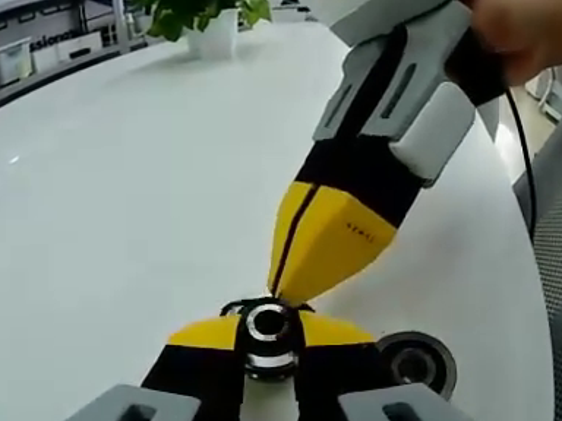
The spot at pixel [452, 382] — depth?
approx. 10.0 centimeters

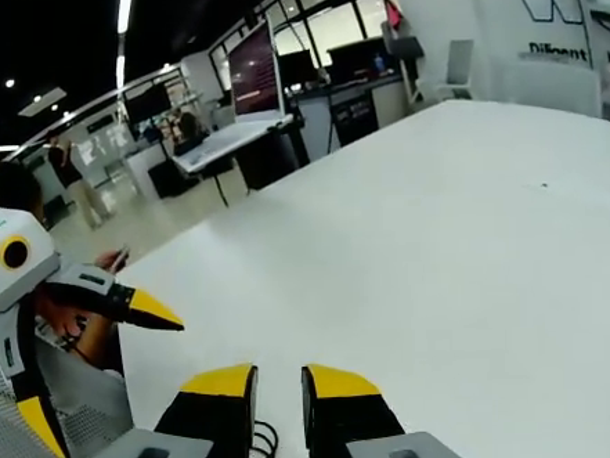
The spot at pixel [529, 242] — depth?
approx. 26.6 centimeters

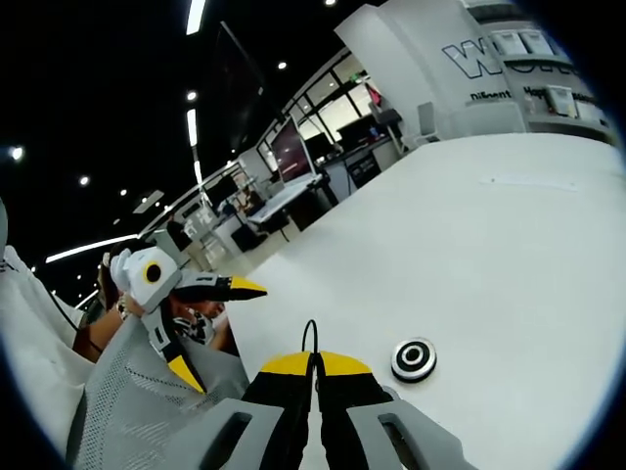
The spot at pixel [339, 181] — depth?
approx. 211.0 centimeters

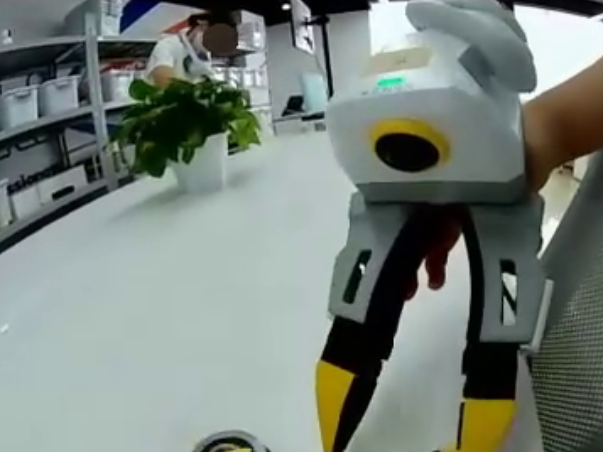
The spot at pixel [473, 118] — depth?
approx. 10.2 centimeters

